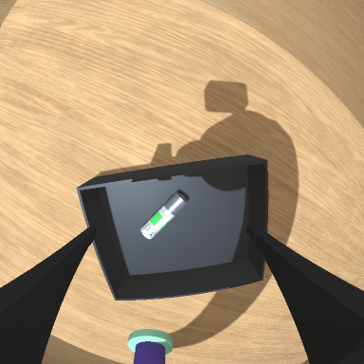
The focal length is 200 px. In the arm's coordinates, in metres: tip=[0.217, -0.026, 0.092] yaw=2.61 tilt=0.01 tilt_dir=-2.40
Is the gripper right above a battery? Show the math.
Battery: pixel (164, 215)
Going straight down, the gripper lands at: (170, 185)
Error right in the image ≈ -0.007 m
Error up in the image ≈ -0.031 m
Image right, in the arm's axes = (cos(yaw), sin(yaw)) = (cos(2.61), sin(2.61)) = (-0.862, 0.507)
Image up, in the arm's axes = (-sin(yaw), cos(yaw)) = (-0.507, -0.862)
Move = error right × image right + error up × image up = -0.007 × (-0.862, 0.507) + (-0.031) × (-0.507, -0.862) = (0.022, 0.023) m
Goal = tip + move = (0.217, -0.026) + (0.022, 0.023) = (0.239, -0.003) m
Distance to move = √(0.022² + 0.023²) = 0.032 m
Lined up (within 0.02 m)? 0.032 ≥ 0.02, so no
